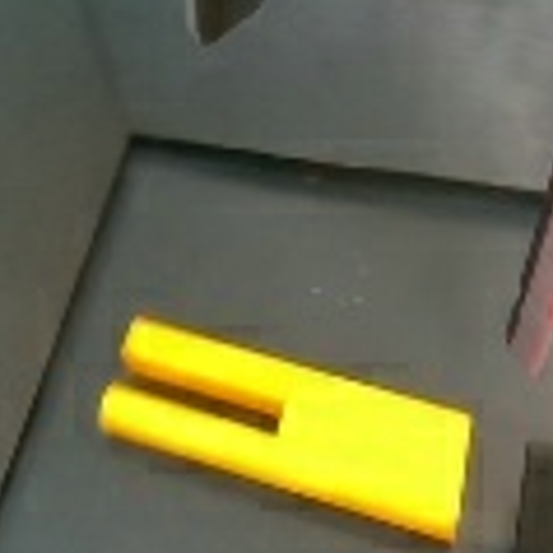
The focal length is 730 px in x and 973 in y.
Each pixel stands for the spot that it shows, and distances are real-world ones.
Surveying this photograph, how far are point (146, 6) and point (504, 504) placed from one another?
0.254 meters

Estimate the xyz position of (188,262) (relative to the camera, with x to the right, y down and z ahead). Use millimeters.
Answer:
(-42, -5, 359)

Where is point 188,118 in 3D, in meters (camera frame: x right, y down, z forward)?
(-0.045, -0.062, 0.384)

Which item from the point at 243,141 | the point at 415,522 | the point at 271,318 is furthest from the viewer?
the point at 243,141

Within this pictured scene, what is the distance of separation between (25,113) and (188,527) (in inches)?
6.50

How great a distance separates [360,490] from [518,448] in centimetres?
7.1

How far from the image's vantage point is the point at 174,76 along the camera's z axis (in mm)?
383

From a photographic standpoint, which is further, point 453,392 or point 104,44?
point 104,44

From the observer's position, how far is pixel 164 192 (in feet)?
1.250

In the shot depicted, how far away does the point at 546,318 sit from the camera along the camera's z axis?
12.7 centimetres

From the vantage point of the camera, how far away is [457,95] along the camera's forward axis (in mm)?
352

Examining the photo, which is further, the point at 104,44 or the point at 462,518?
the point at 104,44

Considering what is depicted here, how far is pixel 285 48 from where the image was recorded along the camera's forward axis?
0.369 metres

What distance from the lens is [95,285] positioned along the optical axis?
35.6 centimetres

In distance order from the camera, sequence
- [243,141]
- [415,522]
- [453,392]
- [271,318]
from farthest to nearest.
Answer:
[243,141], [271,318], [453,392], [415,522]

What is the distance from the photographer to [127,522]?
0.978ft

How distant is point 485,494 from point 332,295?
99mm

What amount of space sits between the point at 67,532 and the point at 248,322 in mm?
103

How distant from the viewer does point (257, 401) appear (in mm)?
308

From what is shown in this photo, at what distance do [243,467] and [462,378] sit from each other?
10.0 centimetres

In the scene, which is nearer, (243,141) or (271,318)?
(271,318)

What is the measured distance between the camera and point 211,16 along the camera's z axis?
0.531 feet

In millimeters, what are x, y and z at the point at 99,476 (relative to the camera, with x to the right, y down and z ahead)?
(-73, 63, 308)
